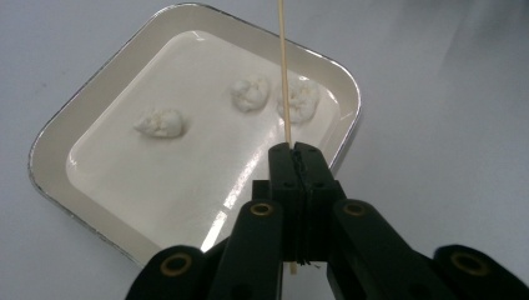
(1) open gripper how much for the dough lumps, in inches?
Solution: 0.9
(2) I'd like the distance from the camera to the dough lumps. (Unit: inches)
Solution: 6.4
